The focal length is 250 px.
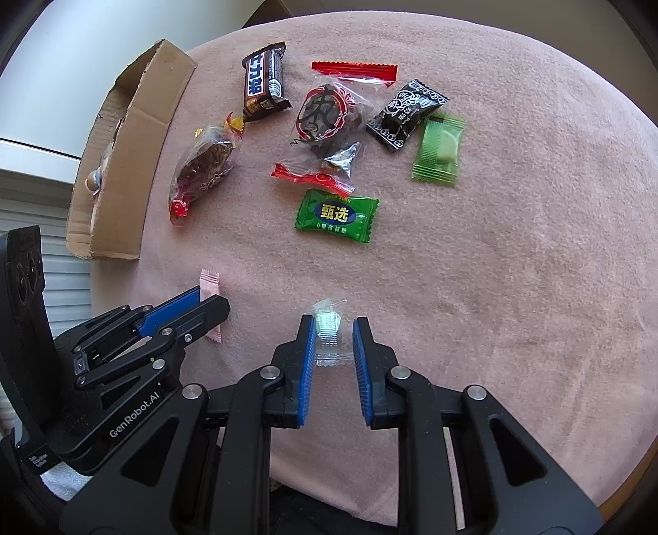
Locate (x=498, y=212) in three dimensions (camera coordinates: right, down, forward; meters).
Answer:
(0.089, -0.025, 0.112)

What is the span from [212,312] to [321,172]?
10.6 cm

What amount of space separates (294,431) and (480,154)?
208mm

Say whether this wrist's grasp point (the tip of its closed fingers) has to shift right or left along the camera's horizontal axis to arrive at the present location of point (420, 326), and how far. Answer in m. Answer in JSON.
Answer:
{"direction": "right", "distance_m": 0.046}

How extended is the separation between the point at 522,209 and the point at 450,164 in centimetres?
4.8

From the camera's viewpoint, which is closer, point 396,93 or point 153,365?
point 153,365

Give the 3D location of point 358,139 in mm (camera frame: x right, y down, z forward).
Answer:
(16, -69, 133)

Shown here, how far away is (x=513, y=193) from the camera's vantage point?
10.9 centimetres

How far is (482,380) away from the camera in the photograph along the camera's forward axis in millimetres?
108

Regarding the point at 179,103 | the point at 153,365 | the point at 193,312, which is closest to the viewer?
the point at 153,365

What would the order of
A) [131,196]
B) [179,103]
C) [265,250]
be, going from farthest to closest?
[179,103] > [131,196] > [265,250]

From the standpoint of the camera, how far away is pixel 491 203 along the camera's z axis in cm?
11.4

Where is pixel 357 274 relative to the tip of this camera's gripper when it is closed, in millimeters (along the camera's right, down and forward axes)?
(13, -29, 8)

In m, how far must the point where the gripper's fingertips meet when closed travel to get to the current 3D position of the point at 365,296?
0.025

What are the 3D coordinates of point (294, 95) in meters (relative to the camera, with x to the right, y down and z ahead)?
(-0.026, -0.120, 0.156)

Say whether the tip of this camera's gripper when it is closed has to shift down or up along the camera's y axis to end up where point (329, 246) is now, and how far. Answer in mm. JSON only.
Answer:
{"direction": "up", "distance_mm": 44}

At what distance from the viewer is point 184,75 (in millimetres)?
198

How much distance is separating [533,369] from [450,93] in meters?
0.170

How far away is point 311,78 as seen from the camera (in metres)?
0.152

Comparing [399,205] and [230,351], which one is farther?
[230,351]

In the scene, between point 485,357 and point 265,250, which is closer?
point 485,357

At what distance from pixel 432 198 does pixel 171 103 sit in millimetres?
278

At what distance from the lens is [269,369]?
7.6 centimetres

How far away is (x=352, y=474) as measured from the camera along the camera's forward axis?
127 millimetres

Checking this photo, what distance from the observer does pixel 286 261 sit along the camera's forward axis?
15.1 cm

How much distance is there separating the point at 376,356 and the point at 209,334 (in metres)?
0.134

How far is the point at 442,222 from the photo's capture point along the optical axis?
123 mm
